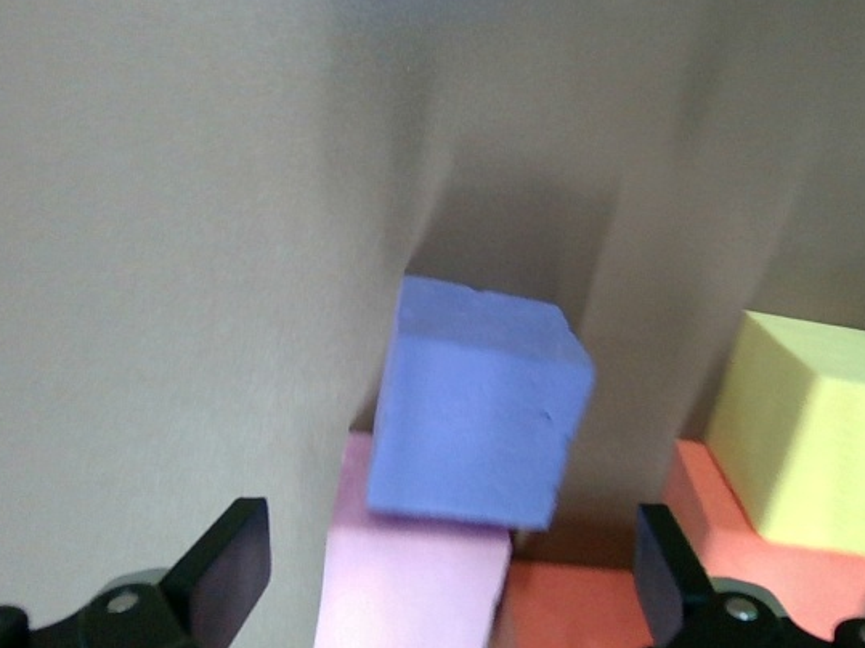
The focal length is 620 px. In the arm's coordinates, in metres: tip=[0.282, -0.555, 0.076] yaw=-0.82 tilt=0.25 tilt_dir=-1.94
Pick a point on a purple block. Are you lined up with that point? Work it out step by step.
Purple block: at (475, 405)
Spot straight below the gripper: (450, 496)
Offset right in the picture ≈ 0.008 m
Offset up in the picture ≈ 0.031 m
Picture right, in the arm's axes = (cos(yaw), sin(yaw)) = (cos(-0.82), sin(-0.82)) = (0.682, -0.731)
Picture up, in the arm's axes = (-sin(yaw), cos(yaw)) = (0.731, 0.682)
Move = offset right * picture right + offset up * picture up = 0.008 * (0.682, -0.731) + 0.031 * (0.731, 0.682) = (0.028, 0.015) m
New position = tip + move = (0.282, -0.555) + (0.028, 0.015) = (0.310, -0.540) m
Length of the move = sqrt(0.028^2 + 0.015^2) = 0.032 m
Lined up (within 0.02 m)? 0.032 >= 0.02, so no
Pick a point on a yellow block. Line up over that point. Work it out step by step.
Yellow block: at (848, 438)
Spot straight below the gripper: (450, 496)
Offset right in the picture ≈ 0.124 m
Offset up in the picture ≈ 0.008 m
Picture right, in the arm's axes = (cos(yaw), sin(yaw)) = (cos(-0.82), sin(-0.82)) = (0.682, -0.731)
Picture up, in the arm's axes = (-sin(yaw), cos(yaw)) = (0.731, 0.682)
Move = offset right * picture right + offset up * picture up = 0.124 * (0.682, -0.731) + 0.008 * (0.731, 0.682) = (0.090, -0.085) m
New position = tip + move = (0.282, -0.555) + (0.090, -0.085) = (0.372, -0.640) m
Length of the move = sqrt(0.090^2 + (-0.085)^2) = 0.124 m
Lined up already (within 0.02 m)? 0.124 >= 0.02, so no
